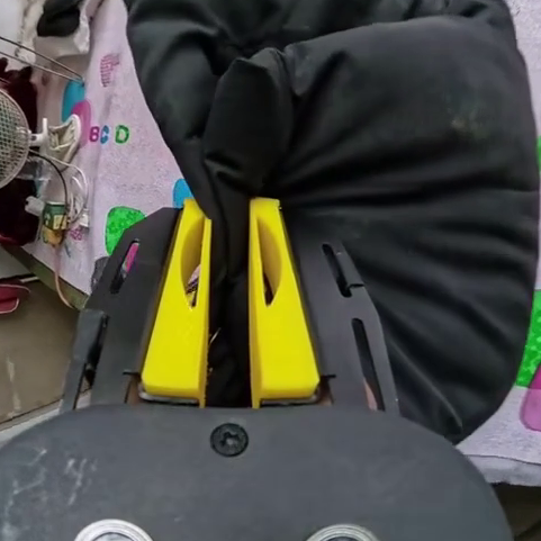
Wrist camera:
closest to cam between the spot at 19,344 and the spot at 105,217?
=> the spot at 105,217
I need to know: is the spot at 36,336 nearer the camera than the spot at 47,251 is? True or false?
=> false
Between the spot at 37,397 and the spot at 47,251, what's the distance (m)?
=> approx. 2.14 m
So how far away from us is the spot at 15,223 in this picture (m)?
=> approx. 1.31 m
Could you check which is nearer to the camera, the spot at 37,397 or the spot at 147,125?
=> the spot at 147,125
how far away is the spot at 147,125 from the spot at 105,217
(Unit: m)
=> approx. 0.40 m
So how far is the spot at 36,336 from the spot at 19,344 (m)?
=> approx. 0.18 m
